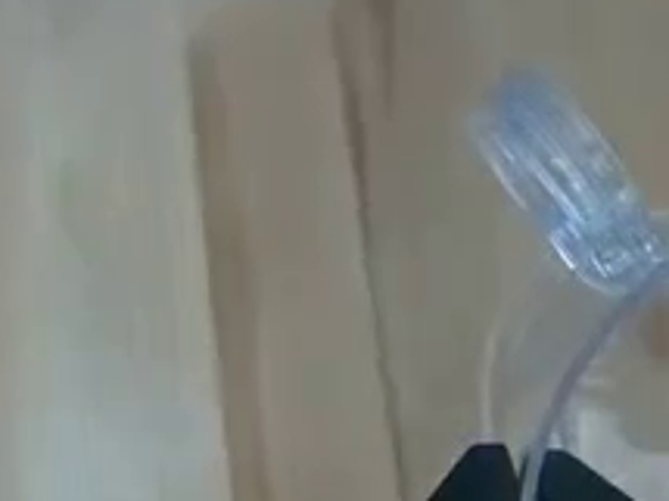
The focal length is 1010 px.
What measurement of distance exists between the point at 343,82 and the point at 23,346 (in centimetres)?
11.5

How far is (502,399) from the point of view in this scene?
0.280 m

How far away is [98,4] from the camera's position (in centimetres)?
30.0

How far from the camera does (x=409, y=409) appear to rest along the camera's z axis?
0.277 metres

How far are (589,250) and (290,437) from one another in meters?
0.102

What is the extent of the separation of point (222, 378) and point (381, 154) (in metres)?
0.079

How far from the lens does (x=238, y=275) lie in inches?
11.14

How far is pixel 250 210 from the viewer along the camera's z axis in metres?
0.288

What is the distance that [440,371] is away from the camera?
0.281m

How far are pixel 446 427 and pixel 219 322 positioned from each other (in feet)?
0.224

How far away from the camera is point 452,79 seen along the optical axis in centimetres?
30.5

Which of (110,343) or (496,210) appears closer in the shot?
(110,343)

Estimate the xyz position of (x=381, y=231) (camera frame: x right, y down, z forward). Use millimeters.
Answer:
(14, -5, 290)

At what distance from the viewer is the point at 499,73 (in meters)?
0.307

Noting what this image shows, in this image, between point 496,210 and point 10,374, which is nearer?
point 10,374

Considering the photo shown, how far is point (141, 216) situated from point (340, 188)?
0.055 meters

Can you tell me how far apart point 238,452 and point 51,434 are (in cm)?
4.7

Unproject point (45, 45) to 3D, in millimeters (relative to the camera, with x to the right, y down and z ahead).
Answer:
(-79, -56, 295)

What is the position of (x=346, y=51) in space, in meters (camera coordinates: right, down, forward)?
(0.005, -0.058, 0.304)

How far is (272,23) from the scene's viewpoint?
304 mm
